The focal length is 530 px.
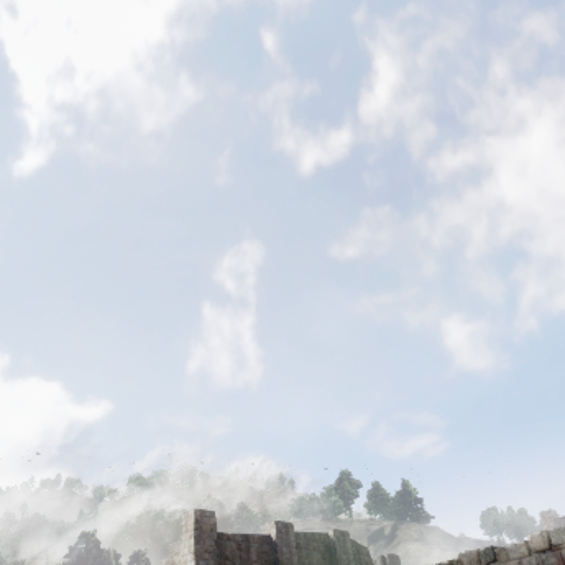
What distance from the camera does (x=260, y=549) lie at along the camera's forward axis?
25941 millimetres

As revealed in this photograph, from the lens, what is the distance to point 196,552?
2334 cm

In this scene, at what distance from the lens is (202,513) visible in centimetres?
2473

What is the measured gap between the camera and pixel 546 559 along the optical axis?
38.1 feet
